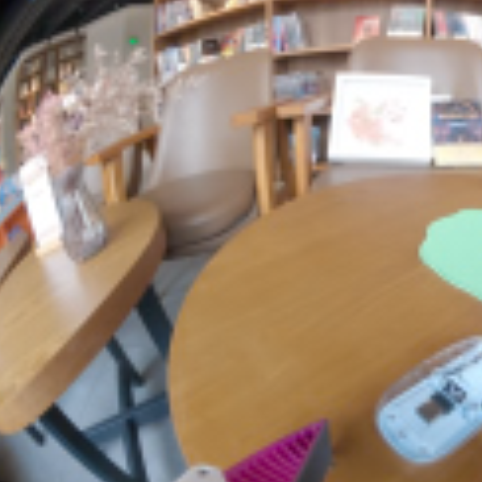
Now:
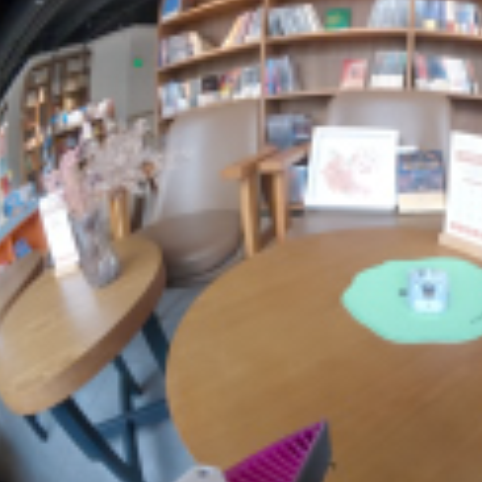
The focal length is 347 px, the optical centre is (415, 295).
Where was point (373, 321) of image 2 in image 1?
[471, 285]
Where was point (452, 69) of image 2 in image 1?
[473, 25]
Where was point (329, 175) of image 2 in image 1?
[355, 125]
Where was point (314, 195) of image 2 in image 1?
[338, 146]
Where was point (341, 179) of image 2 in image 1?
[369, 129]
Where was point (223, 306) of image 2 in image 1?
[247, 270]
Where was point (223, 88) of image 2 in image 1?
[225, 49]
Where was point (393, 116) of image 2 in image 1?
[423, 64]
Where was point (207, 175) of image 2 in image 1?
[212, 132]
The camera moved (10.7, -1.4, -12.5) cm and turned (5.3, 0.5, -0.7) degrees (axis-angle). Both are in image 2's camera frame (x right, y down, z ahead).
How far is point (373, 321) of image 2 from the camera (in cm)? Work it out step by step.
In image 1: (471, 285)
Lens distortion: small
Corrected for the turn = (471, 285) rotated by (-5.3, -0.5, 0.7) degrees = (468, 318)
Parallax in x = 468 - 373 = 95 px
Pixels from centre = 468 - 415 = 53 px
Depth = (focal length · move right - pixels from centre · move ahead) / parallax = (347 · 10.7 - 53 · (-12.5)) / 95 = (3712.9 - (-662.5)) / 95 = 4375.4 / 95 = 46.1 cm
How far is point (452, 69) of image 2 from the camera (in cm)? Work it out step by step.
In image 1: (473, 25)
Lens distortion: too large to triangulate
Estimated depth ≈ 171.0 cm
